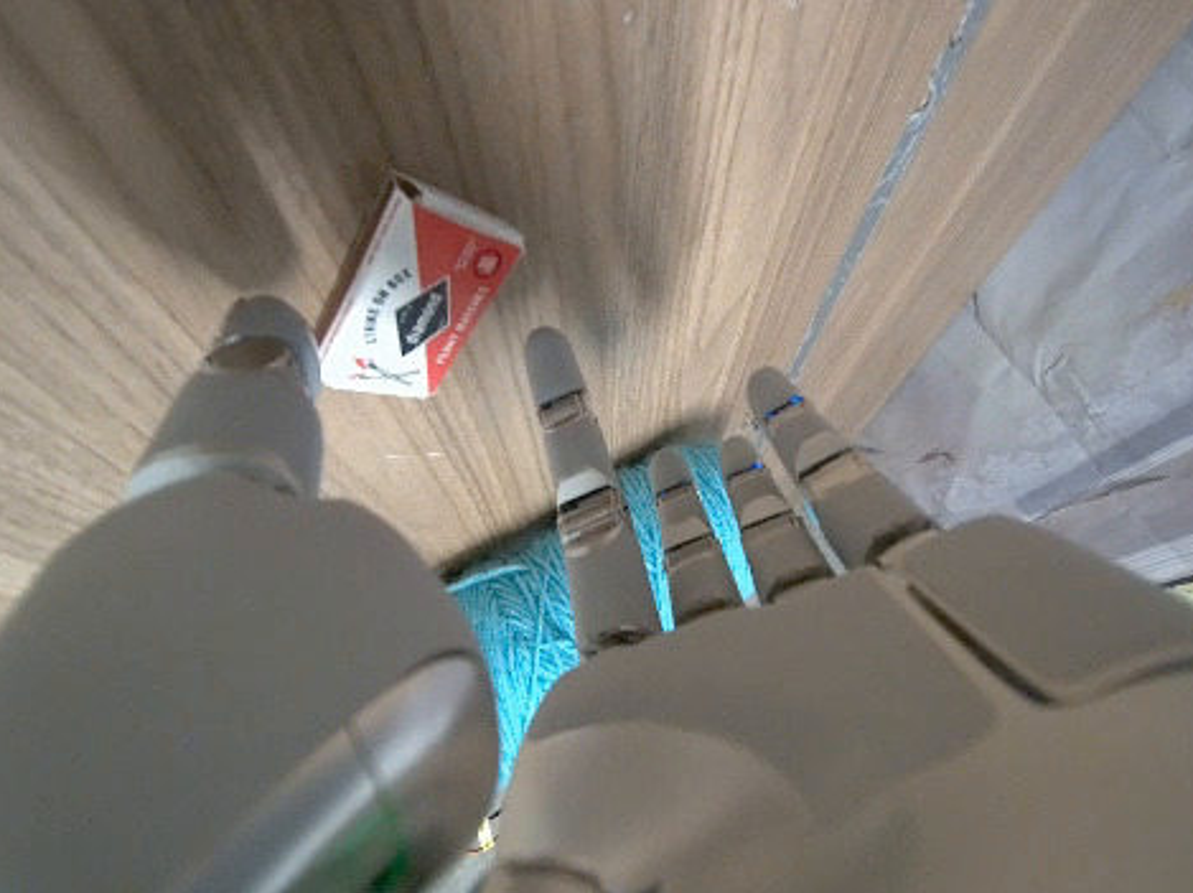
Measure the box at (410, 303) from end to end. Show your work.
Physical span ≈ 5.6 cm
Opposite edges: (366, 393), (462, 200)
Apparent span = √((462 − 366)² + (393 − 200)²) = 216 px
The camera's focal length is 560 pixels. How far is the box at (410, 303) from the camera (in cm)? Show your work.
Distance = focal length × physical span ÷ apparent span = 560 × 5.6 ÷ 216 = 14.5 cm
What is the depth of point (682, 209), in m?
0.200
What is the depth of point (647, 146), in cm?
16.8
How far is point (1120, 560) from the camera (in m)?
0.534
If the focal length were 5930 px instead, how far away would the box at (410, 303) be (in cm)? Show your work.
Distance = focal length × physical span ÷ apparent span = 5930 × 5.6 ÷ 216 = 153.7 cm
